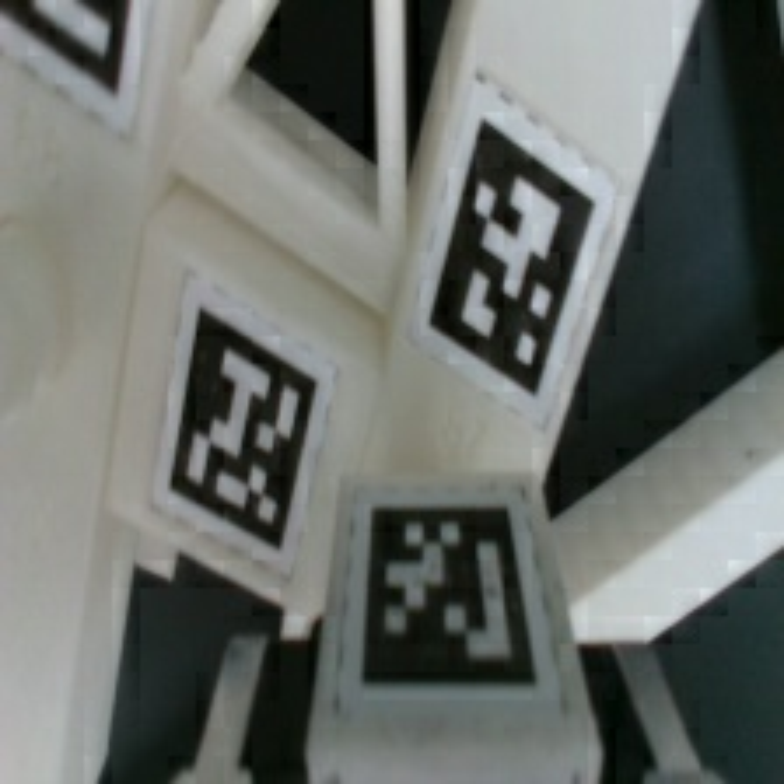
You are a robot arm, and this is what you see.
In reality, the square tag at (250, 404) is 2.6 cm wide.
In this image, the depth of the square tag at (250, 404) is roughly 9.6 cm.
